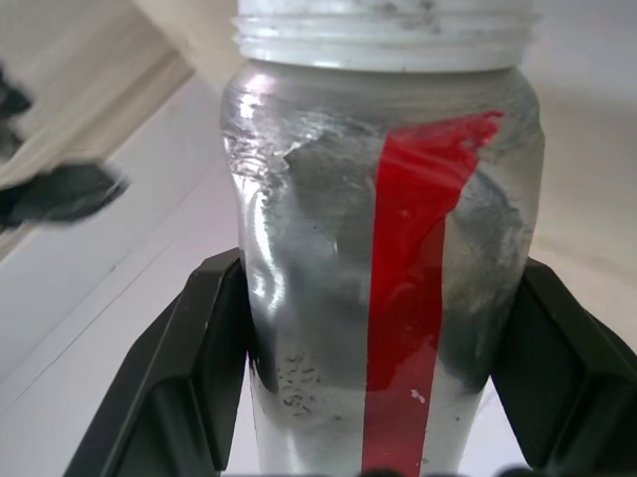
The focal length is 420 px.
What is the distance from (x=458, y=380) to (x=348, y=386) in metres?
0.02

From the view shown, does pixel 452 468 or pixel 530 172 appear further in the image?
pixel 452 468

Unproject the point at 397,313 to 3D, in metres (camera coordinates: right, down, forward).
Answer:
(0.012, 0.012, 0.065)

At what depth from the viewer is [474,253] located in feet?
0.21

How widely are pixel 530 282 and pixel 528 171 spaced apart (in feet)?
0.07

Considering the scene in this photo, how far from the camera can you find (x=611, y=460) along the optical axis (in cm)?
6.0

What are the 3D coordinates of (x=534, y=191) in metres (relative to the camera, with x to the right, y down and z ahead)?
(0.034, -0.008, 0.065)

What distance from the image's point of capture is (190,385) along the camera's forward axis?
61mm

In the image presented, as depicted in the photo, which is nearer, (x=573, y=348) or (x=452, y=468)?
(x=573, y=348)

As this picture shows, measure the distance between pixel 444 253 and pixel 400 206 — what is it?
0.033 ft

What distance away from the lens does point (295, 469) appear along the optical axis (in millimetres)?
86

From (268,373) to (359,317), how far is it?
0.077 feet

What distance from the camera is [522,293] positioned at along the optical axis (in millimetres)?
73

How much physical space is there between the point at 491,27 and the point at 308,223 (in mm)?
38

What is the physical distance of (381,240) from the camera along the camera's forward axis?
6.1cm

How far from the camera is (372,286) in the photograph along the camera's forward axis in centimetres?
6.3

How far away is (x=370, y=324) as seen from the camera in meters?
0.07

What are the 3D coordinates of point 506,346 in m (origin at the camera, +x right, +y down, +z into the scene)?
(0.036, 0.021, 0.079)

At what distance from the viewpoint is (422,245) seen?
61mm

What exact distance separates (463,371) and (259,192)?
47 mm
